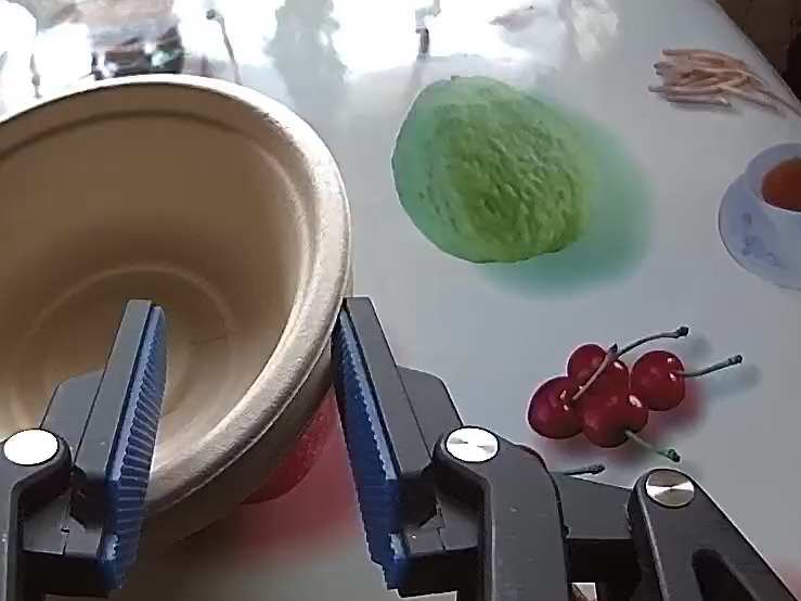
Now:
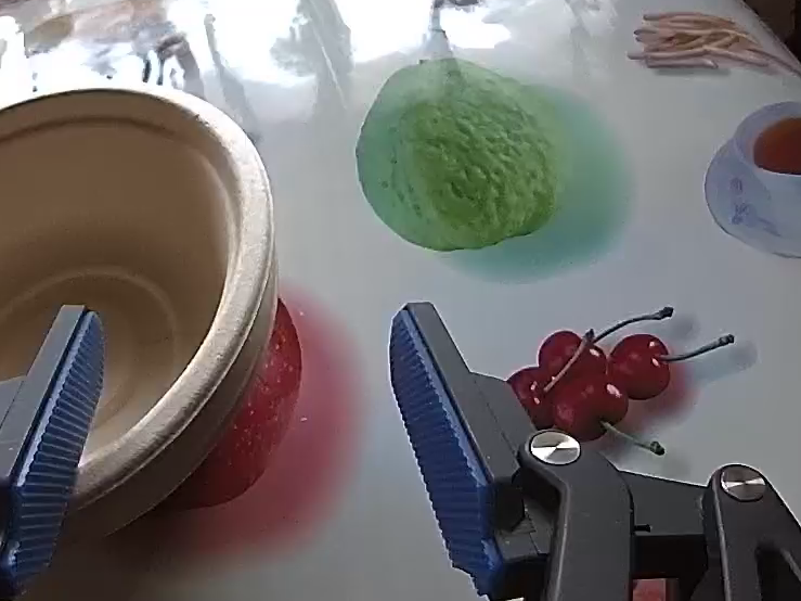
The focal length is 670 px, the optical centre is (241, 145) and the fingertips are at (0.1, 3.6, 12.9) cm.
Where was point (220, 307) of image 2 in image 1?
[296, 309]
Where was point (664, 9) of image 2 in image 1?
[683, 45]
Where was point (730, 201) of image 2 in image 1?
[740, 233]
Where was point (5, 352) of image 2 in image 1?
[54, 345]
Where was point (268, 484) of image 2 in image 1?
[314, 483]
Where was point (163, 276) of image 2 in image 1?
[219, 275]
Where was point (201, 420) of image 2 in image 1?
[280, 423]
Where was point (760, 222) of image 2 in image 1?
[767, 255]
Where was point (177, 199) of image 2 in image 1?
[240, 198]
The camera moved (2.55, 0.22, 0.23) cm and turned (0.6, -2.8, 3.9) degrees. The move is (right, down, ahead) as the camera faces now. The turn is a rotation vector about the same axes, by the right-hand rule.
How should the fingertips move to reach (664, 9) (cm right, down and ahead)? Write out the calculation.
Same point in image 1: (683, 45)
Lens distortion: too large to triangulate
Estimated depth ≈ 23.4 cm
Right of the camera ≈ 17.6 cm
Down from the camera ≈ -5.7 cm
From the fingertips = (right, down, depth) - fingertips = (17.6, -5.7, 23.4) - (0.1, 3.6, 12.9) = (17.5, -9.3, 10.5) cm
Is that point where the fingertips would close? no
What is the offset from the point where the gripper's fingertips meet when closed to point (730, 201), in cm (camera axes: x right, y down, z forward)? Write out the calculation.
Same point in image 1: (740, 233)
Lens distortion: too large to triangulate
Estimated depth ≈ 16.5 cm
Right of the camera ≈ 15.0 cm
Down from the camera ≈ 1.7 cm
From the fingertips = (right, down, depth) - fingertips = (15.0, 1.7, 16.5) - (0.1, 3.6, 12.9) = (14.9, -1.9, 3.6) cm
Is that point where the fingertips would close? no
